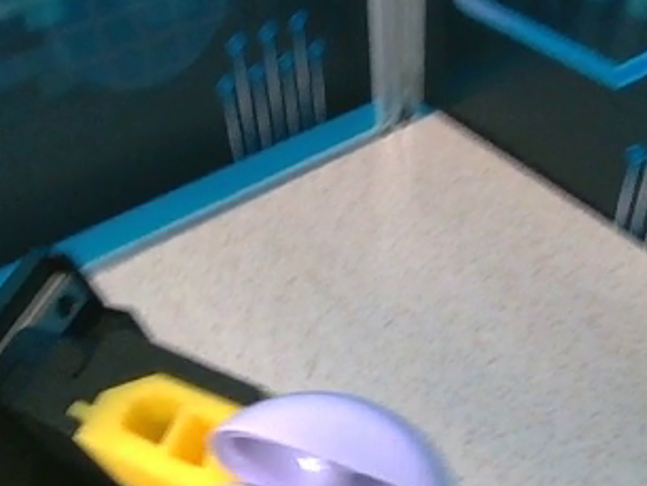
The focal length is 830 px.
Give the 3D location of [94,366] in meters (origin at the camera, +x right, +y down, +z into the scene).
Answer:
(-0.048, 0.026, 0.176)

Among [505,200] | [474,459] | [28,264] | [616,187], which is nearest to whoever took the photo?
[28,264]

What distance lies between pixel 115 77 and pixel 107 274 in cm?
18.4

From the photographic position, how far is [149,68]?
2.631 ft

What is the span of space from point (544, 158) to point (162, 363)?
2.382ft

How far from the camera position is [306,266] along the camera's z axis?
781 millimetres

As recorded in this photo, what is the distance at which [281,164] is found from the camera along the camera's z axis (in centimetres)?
92.1

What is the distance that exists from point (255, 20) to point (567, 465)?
0.52 metres

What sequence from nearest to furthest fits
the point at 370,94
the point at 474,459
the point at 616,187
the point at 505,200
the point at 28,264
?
the point at 28,264 → the point at 474,459 → the point at 616,187 → the point at 505,200 → the point at 370,94

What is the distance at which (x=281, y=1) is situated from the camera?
84.9 centimetres

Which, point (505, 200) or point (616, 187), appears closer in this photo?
point (616, 187)

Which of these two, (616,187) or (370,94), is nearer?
(616,187)

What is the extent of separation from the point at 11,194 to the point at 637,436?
587mm

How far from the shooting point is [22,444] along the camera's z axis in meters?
0.18

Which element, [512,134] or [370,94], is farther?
[370,94]

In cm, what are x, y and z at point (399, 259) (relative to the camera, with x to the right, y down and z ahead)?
(7.2, 1.6, 77.8)

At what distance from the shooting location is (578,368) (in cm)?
66.8

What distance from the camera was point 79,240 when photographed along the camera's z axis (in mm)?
846

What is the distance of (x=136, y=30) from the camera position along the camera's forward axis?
775mm

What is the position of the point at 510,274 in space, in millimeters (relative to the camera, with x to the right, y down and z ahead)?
(172, 29, 753)

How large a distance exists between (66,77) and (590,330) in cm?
51.3

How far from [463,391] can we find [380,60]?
1.452ft

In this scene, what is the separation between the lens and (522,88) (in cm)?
82.7
